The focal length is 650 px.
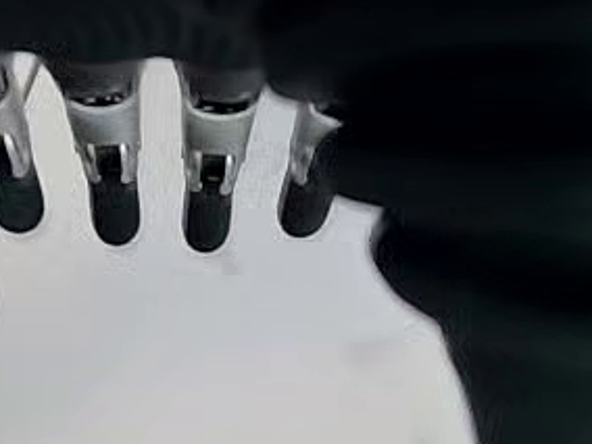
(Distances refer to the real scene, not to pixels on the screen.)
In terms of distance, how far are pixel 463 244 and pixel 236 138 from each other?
0.099 m

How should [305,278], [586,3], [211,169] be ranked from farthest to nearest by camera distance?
[305,278]
[211,169]
[586,3]

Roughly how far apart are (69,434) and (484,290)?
0.414 metres

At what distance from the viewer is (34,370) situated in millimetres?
390

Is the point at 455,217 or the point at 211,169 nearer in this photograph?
the point at 455,217

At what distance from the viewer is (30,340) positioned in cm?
37.5

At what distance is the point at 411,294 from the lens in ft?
0.210

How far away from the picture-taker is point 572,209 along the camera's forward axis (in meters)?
0.047

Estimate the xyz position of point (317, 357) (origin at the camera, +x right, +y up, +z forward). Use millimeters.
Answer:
(10, -57, 271)

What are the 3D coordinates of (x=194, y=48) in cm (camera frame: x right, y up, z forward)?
(-1.2, 1.9, 7.8)

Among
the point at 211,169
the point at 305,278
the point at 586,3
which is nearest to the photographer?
the point at 586,3

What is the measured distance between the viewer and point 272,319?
0.898 feet

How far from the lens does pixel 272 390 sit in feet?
0.962

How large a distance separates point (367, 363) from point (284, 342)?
0.038 metres

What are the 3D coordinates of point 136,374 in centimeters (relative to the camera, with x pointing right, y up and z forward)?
(-8.6, -8.2, 33.9)

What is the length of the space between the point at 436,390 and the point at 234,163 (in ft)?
0.454

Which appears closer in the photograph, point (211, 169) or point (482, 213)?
point (482, 213)

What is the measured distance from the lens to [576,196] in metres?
0.047

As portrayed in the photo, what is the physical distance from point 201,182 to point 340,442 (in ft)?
0.564

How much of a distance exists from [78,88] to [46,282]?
0.788 ft

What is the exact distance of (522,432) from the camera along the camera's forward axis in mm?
62

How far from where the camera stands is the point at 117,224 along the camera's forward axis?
195mm

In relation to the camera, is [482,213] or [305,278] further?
[305,278]
